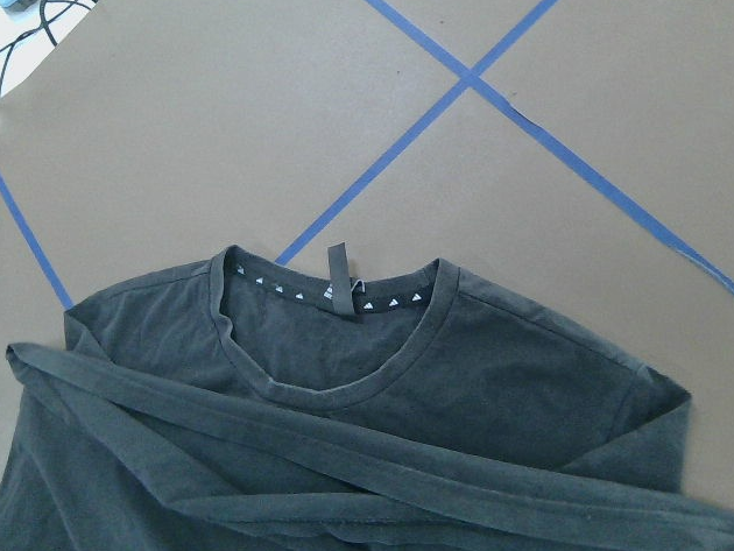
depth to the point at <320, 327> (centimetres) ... 41.1
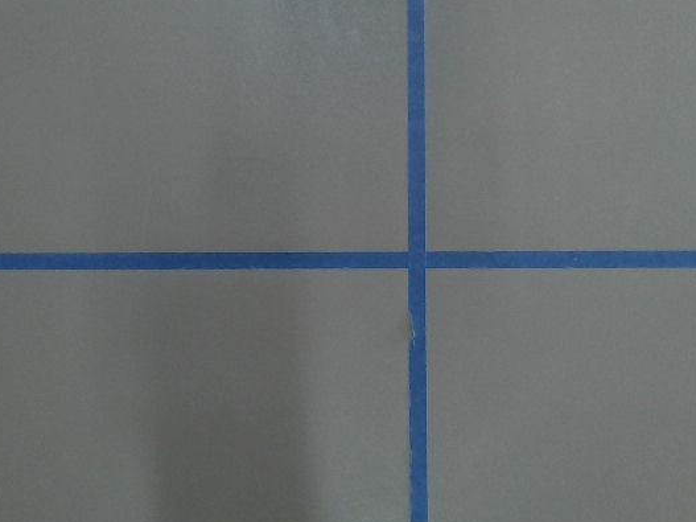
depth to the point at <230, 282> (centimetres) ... 35.5
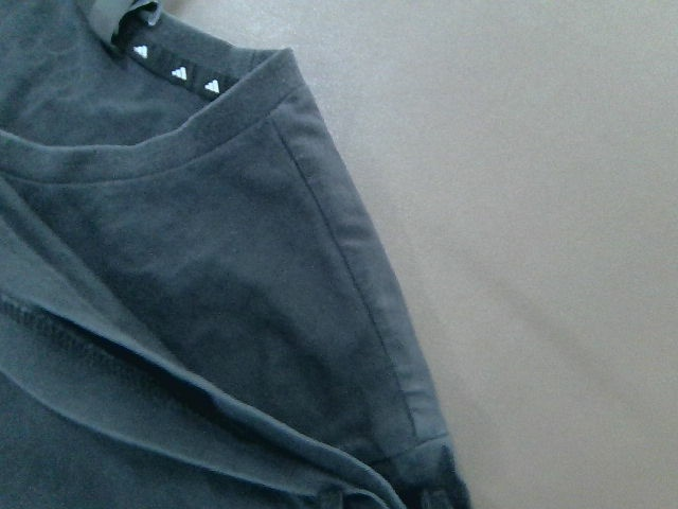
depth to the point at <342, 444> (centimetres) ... 16.0
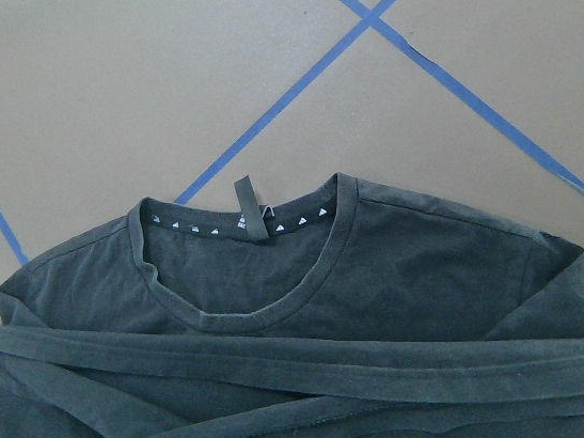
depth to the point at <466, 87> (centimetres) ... 39.1
